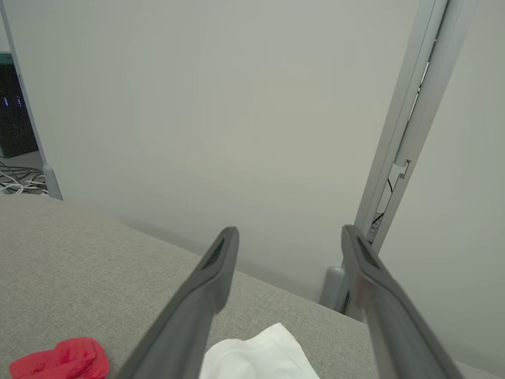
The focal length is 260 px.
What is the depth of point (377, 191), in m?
0.454
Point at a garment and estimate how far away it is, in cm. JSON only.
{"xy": [266, 357], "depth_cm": 25.7}
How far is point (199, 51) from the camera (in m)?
0.478
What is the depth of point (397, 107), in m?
0.392
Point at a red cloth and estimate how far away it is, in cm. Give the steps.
Location: (77, 359)
Edge pixels: (21, 358), (106, 358)
Size in the image = 106 − 21 = 85 px
Real size ≈ 6.3 cm
Depth = focal length × real size ÷ size in the image = 260 × 6.3 ÷ 85 = 19.3 cm
